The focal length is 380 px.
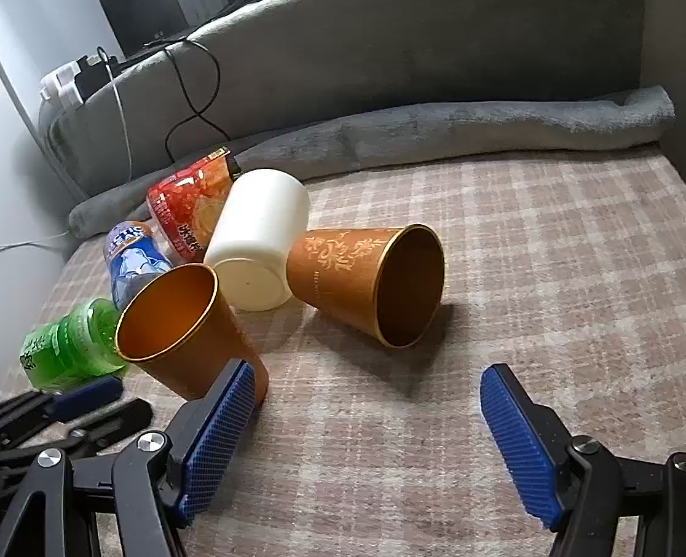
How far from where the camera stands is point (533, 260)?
23.8 centimetres

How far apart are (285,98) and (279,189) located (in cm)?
16.1

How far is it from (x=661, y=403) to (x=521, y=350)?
92mm

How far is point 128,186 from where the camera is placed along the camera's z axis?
47.1cm

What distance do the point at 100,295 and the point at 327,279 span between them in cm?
33.8

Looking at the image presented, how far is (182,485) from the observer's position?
0.220ft

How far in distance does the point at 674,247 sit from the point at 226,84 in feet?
1.507

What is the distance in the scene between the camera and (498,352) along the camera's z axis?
20.2 cm

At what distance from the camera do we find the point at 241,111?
40.1 centimetres

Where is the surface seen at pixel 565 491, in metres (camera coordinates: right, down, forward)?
(0.046, 0.045, 0.060)

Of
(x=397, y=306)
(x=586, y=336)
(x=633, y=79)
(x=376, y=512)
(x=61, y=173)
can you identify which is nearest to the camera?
(x=376, y=512)

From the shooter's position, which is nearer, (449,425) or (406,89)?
(449,425)

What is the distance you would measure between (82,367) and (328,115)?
1.158 feet

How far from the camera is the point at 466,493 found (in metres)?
0.155

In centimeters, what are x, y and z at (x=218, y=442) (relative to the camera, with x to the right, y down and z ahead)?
(-3.2, 4.2, 8.7)

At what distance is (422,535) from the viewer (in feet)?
0.484

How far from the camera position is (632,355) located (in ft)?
0.542

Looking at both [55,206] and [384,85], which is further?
[55,206]

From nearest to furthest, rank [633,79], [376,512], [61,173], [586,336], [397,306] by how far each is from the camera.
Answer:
[376,512] < [586,336] < [397,306] < [633,79] < [61,173]

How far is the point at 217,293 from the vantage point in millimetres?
188

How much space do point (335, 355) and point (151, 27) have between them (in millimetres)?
1073

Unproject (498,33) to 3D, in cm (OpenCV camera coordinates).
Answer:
(14.5, -23.5, 28.5)

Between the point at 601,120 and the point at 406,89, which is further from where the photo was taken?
the point at 406,89
